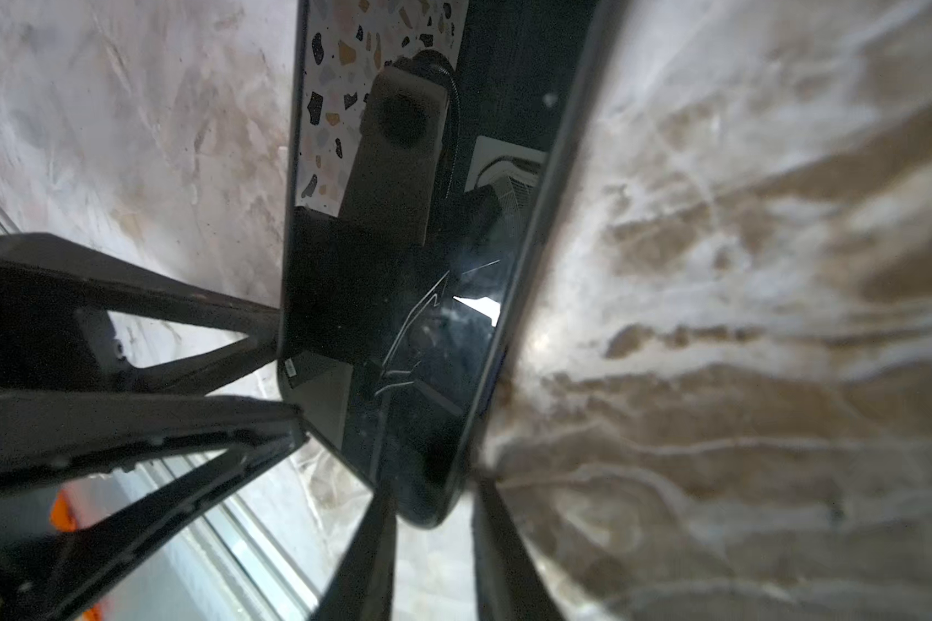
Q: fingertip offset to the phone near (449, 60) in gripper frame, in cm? right 0.4, up 9.2, forward 2.6
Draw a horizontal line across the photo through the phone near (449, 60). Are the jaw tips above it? no
